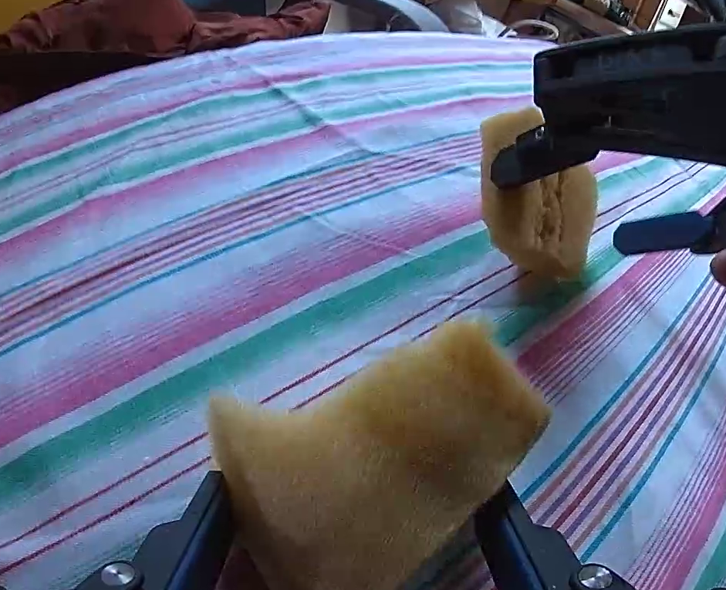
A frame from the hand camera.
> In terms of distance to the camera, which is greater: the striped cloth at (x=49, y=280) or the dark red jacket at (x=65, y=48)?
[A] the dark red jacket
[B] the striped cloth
[A]
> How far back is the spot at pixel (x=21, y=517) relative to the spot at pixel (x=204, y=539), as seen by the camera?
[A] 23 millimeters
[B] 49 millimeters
[A]
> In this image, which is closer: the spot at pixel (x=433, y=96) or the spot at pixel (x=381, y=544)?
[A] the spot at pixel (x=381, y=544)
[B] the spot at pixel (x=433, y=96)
[A]
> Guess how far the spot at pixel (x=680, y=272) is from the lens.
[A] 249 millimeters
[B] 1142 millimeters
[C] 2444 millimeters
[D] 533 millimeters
[A]
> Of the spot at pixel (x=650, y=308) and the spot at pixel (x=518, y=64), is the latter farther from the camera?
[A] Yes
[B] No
[A]
